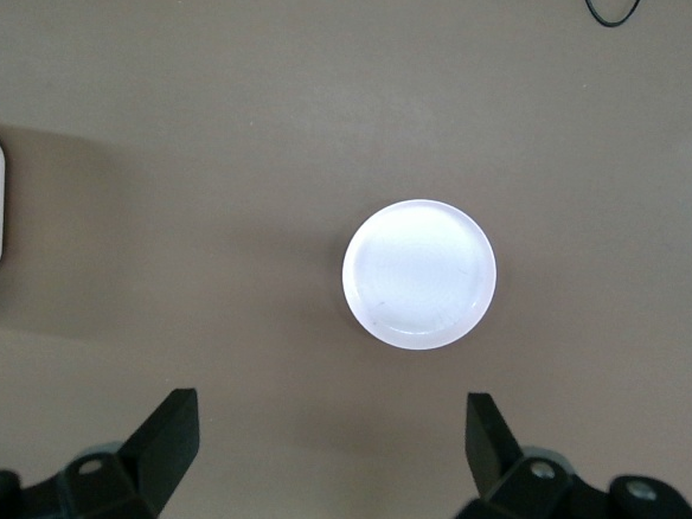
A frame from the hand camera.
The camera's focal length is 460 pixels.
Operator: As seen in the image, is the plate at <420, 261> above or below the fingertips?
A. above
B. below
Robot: A
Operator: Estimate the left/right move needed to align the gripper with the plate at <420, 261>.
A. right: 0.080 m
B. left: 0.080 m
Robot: A
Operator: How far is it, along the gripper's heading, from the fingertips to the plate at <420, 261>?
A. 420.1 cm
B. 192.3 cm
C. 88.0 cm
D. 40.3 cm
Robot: D
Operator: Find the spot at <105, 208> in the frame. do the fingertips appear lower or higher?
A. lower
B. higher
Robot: A
